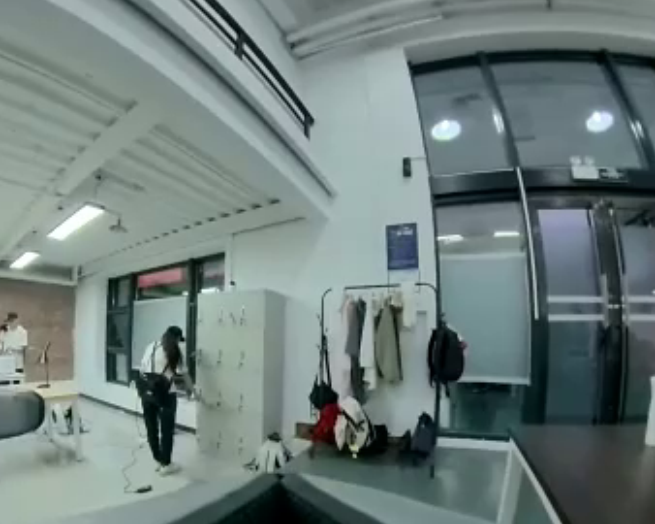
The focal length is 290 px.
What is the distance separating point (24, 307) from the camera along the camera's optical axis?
3.670 metres

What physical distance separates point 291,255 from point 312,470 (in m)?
2.152

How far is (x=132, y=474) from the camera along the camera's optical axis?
6.024ft

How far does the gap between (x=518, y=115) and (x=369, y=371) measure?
10.594 ft

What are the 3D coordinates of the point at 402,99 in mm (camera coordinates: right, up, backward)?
(860, 1839, -3258)

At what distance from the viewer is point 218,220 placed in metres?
3.558

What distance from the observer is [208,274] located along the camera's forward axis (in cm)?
392.8

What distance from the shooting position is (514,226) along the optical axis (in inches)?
111.35

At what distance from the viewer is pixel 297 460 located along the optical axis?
6.781ft

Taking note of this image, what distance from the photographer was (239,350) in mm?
2675

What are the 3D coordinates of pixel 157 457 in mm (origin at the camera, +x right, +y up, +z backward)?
(-1568, -1778, -2045)

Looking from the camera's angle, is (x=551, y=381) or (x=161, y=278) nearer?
(x=551, y=381)

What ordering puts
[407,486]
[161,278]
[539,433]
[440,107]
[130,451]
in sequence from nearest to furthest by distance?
1. [539,433]
2. [407,486]
3. [130,451]
4. [440,107]
5. [161,278]

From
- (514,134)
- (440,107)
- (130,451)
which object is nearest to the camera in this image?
(130,451)

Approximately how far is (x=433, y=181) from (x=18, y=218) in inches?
189.56

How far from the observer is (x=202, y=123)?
5.596 feet

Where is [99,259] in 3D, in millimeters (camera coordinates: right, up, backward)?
(-4010, 226, -4354)

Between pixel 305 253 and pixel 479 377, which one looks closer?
pixel 479 377

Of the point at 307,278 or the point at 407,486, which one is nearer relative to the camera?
the point at 407,486

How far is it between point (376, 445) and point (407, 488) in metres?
0.622

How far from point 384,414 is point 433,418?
0.439 metres

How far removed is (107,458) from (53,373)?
356.5 centimetres

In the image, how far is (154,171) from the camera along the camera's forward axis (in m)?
2.492
